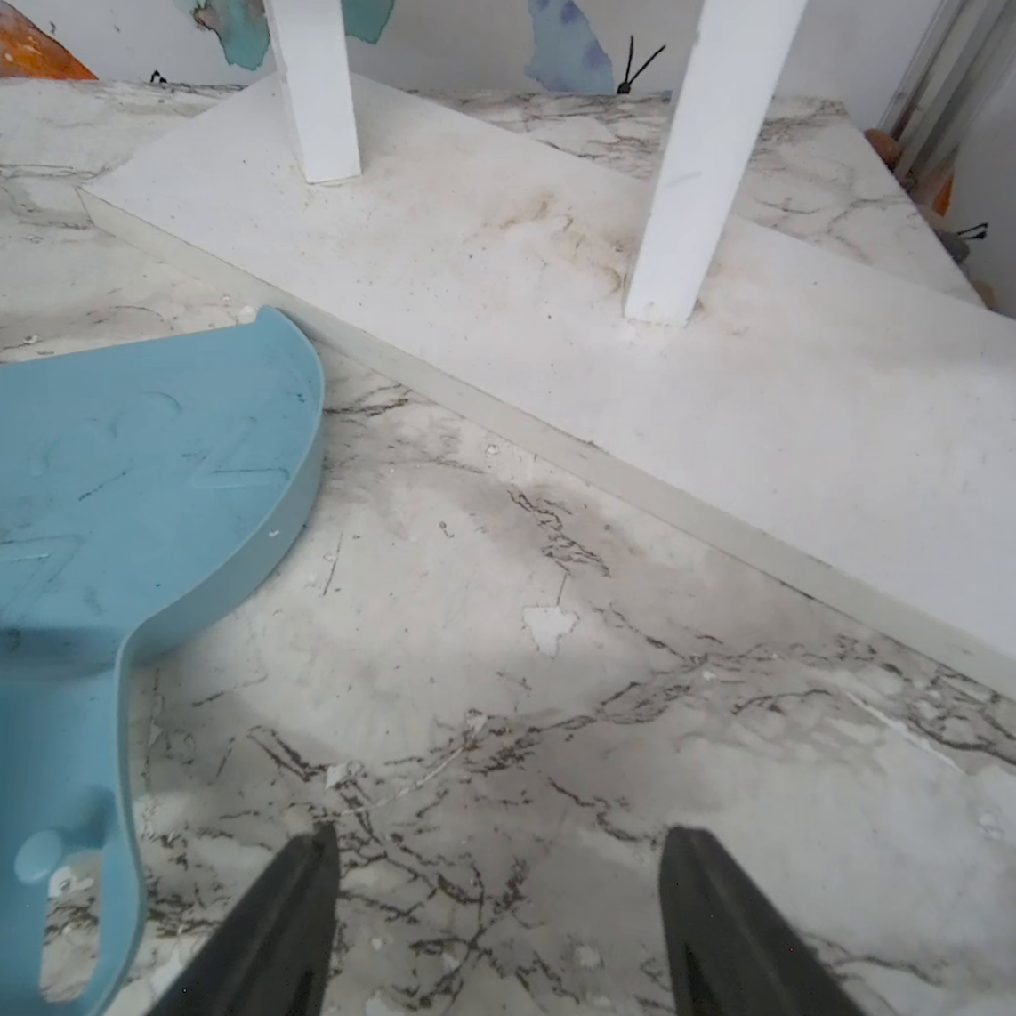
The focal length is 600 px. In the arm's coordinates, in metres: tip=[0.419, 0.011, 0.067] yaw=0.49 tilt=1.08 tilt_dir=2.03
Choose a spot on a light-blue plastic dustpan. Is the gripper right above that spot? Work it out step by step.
Light-blue plastic dustpan: pixel (70, 500)
Going straight down, the gripper lands at: (473, 908)
Offset right in the picture ≈ -0.128 m
Offset up in the picture ≈ 0.101 m
Picture right, in the arm's axes = (cos(yaw), sin(yaw)) = (cos(0.49), sin(0.49)) = (0.882, 0.471)
Picture up, in the arm's axes = (-sin(yaw), cos(yaw)) = (-0.471, 0.882)
Move = offset right * picture right + offset up * picture up = -0.128 * (0.882, 0.471) + 0.101 * (-0.471, 0.882) = (-0.160, 0.029) m
New position = tip + move = (0.419, 0.011) + (-0.160, 0.029) = (0.259, 0.040) m
Distance to move = sqrt((-0.160)^2 + 0.029^2) = 0.163 m
Lined up (within 0.02 m)? 0.163 >= 0.02, so no
